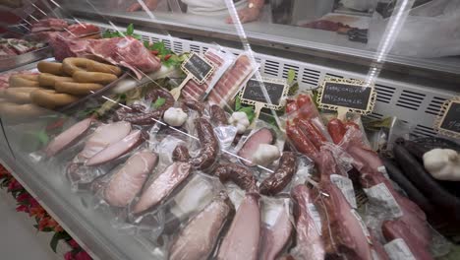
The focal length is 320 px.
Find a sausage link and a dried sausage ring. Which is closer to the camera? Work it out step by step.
Sausage link: at (237, 176), depth: about 92.5 cm
Dried sausage ring: at (87, 66), depth: about 135.2 cm
Depths: 92.5 < 135.2
Closer to the camera: sausage link
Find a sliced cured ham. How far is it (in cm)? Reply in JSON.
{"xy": [162, 186], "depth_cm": 90.7}
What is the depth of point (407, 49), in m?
1.08
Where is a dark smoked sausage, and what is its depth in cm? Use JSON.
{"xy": [280, 174], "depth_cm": 90.7}
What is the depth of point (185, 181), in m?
0.93
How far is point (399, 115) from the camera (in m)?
1.09
